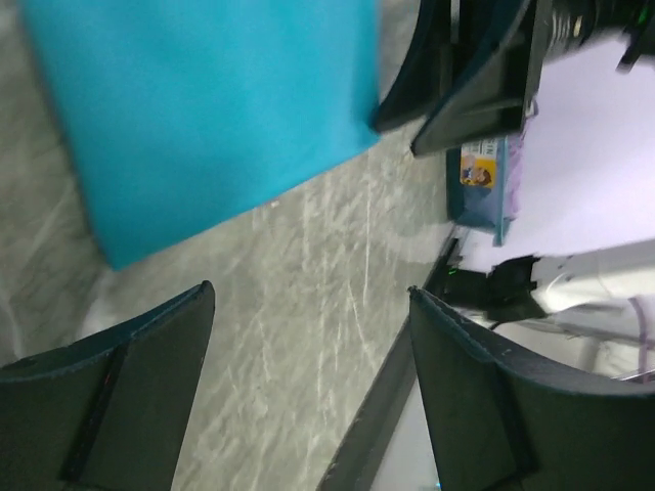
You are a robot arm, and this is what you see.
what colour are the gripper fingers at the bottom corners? They're dark grey, close to black.
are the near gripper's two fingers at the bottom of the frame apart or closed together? apart, open
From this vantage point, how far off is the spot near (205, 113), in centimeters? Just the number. 18.5
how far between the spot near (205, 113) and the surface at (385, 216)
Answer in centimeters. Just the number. 25.1
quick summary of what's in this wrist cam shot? A smooth blue-teal piece that looks like cloth lies on a grey marbled surface, with dark gripper fingers at the bottom, another black gripper at the top right, and a bag and some equipment off to the right.
